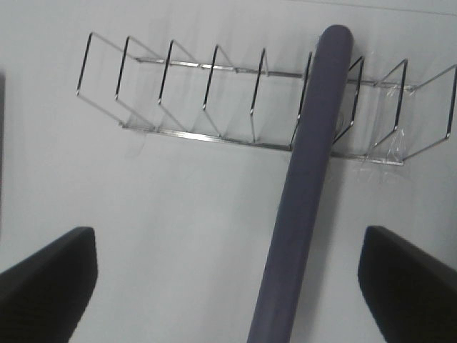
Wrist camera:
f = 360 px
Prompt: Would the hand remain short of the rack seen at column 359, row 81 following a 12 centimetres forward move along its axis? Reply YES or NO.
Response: YES

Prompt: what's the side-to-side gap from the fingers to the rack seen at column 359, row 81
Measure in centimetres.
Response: That's 14.1 centimetres to the right.

